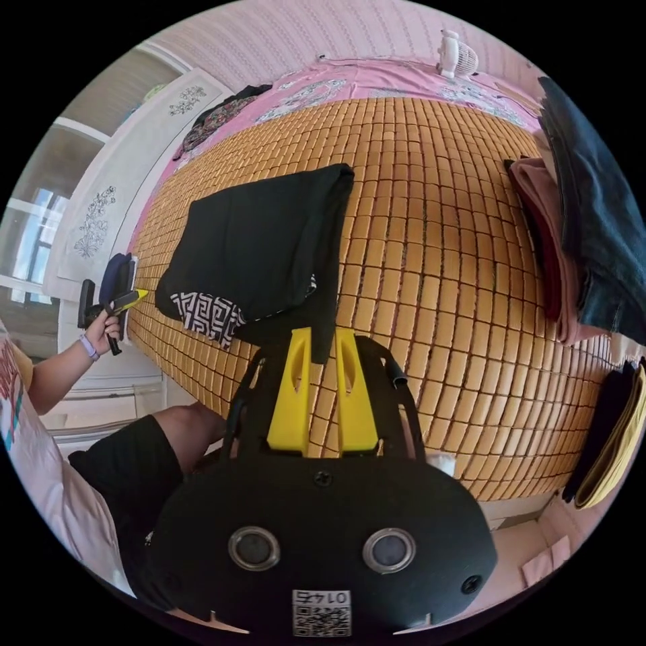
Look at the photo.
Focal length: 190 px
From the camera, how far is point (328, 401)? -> 0.221m
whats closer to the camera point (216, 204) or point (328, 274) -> Point (328, 274)
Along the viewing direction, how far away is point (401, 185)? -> 0.213m
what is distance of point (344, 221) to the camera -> 0.238m
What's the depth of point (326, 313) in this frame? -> 0.228m
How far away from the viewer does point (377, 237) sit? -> 0.217m
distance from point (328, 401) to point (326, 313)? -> 0.108m
